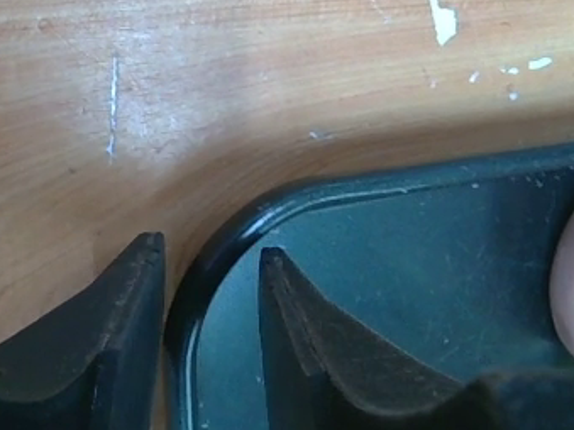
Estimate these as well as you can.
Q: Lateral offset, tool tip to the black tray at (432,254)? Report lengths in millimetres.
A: Close to 65 mm right.
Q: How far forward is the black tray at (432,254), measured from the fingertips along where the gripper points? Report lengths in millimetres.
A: 26 mm or so.
